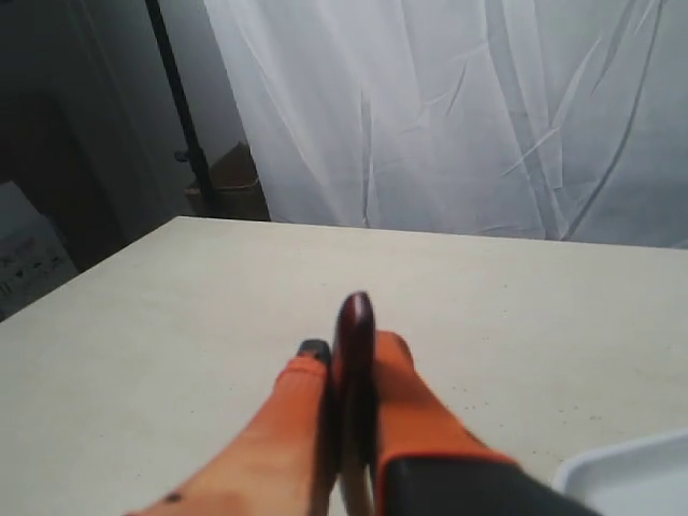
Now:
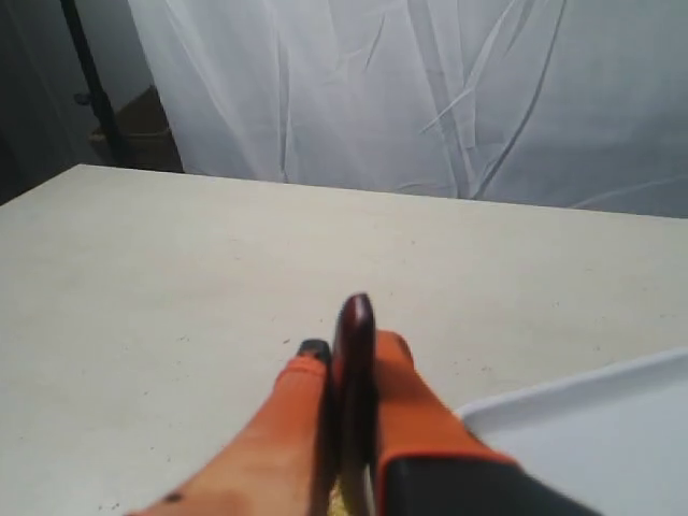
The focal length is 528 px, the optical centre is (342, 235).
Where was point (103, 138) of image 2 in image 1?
[198, 191]
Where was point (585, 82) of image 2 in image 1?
[681, 116]
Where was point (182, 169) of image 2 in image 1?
[269, 218]
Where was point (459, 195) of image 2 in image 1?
[547, 236]
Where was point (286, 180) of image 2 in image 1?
[368, 225]
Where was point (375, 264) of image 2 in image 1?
[464, 305]
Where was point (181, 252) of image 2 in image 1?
[271, 293]
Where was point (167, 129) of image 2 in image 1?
[256, 181]
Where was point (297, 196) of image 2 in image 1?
[381, 239]
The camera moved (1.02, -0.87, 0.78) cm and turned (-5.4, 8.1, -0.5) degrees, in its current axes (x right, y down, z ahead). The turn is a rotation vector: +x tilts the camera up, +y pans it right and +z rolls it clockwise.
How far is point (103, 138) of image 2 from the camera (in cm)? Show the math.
In image 1: (198, 191)
Lens distortion: small
Without the rotation = (198, 191) rotated by (5.4, -8.1, 0.5) degrees = (112, 135)
Disparity in x = 112 - 103 = 9 px, too small to triangulate
Depth by eye ≈ 86.6 cm
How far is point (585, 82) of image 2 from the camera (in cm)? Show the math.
In image 1: (681, 116)
Lens distortion: small
Without the rotation = (681, 116) rotated by (5.4, -8.1, 0.5) degrees = (592, 76)
Disparity in x = 592 - 585 = 7 px, too small to triangulate
Depth by eye ≈ 53.9 cm
